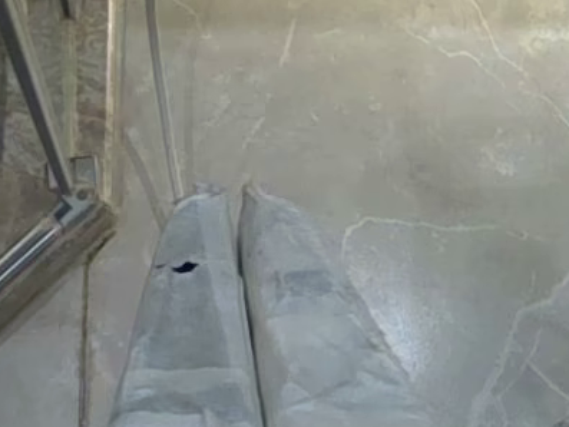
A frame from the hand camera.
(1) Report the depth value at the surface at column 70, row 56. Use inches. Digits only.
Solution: 23.6
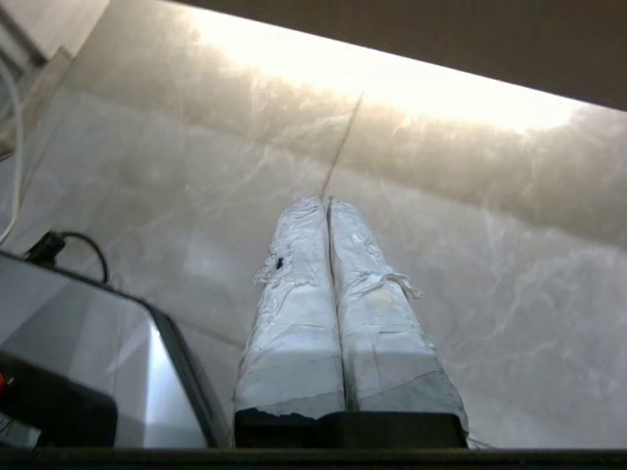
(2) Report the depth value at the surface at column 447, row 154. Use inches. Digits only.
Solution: 28.0
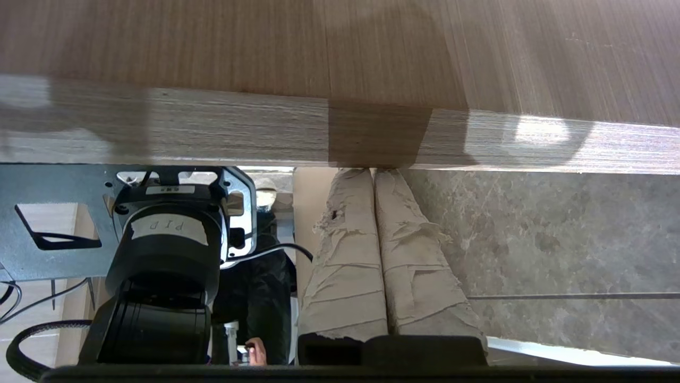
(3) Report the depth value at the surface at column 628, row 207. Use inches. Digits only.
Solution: 16.9
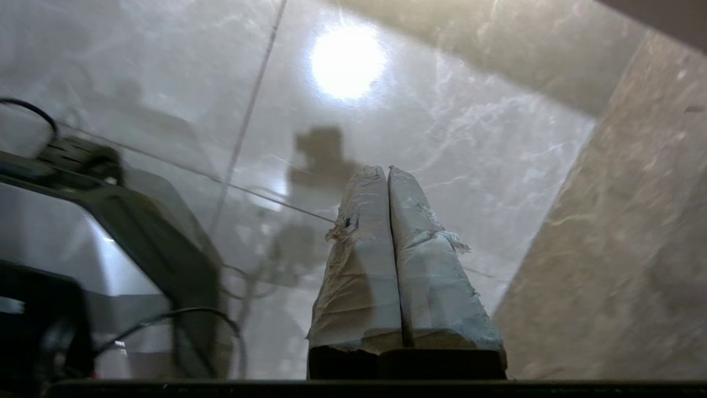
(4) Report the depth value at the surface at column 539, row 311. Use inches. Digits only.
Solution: 23.1
